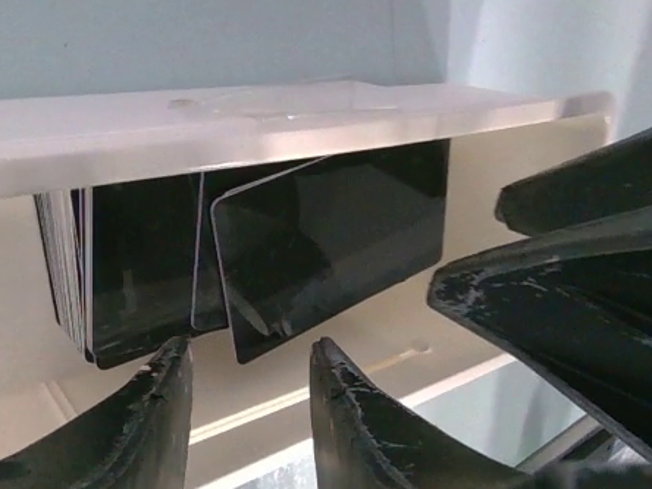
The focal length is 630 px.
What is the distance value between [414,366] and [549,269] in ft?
0.258

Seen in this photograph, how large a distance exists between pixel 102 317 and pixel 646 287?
0.403ft

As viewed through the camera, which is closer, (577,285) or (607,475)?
(607,475)

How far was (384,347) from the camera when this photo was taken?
0.223 meters

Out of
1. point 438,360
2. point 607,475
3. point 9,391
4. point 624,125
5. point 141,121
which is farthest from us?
point 624,125

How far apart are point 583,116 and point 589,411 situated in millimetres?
106

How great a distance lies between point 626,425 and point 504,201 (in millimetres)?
85

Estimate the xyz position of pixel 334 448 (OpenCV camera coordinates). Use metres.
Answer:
(0.001, 0.032, 0.098)

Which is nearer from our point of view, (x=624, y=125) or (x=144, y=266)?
(x=144, y=266)

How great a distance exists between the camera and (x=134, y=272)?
150 millimetres

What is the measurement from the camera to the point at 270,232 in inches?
6.74

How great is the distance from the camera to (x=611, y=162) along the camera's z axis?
7.58 inches

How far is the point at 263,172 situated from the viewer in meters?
0.163

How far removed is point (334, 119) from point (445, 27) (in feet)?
0.395

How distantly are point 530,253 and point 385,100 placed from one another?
7.2 centimetres

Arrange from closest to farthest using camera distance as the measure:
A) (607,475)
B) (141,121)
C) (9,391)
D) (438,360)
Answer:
(607,475)
(141,121)
(9,391)
(438,360)

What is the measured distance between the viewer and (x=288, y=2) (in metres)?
0.194

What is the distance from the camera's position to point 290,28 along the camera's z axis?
0.650ft

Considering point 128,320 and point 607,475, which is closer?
point 607,475

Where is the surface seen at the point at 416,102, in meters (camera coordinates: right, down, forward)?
(0.028, -0.045, 0.206)

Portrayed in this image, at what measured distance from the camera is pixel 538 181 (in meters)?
0.207

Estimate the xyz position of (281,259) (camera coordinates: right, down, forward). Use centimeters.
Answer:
(-1.3, 0.4, 17.7)

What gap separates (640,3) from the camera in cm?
33.1
